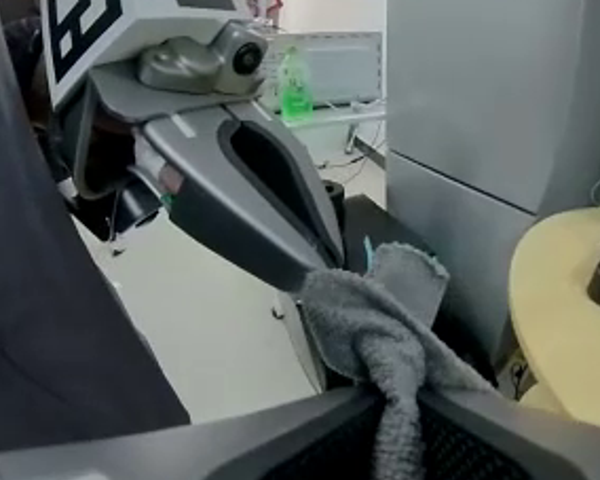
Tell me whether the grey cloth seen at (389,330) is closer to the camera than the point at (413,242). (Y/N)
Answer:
Y.
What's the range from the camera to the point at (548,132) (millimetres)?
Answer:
427 millimetres.
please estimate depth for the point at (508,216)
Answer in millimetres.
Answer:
569 millimetres.
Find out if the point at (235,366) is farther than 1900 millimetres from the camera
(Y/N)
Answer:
N.
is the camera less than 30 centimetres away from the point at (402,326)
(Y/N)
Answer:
Y.
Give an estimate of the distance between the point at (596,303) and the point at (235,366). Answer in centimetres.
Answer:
123.5 centimetres.
